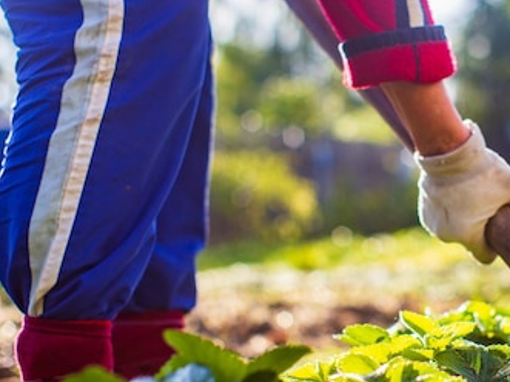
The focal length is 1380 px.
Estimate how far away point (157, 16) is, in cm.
145.8
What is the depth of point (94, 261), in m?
1.40
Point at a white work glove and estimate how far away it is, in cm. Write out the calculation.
Position in the image: (467, 193)
Endpoints: (458, 242), (478, 127)
Apparent size = sqrt((478 - 458)**2 + (242 - 127)**2) = 117 px
True size ~ 12.8 cm
Distance = focal length * true size / apparent size = 1380 * 12.8 / 117 = 151.0 cm
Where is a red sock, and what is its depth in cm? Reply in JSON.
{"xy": [57, 359], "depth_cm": 140.1}
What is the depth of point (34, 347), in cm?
140.0
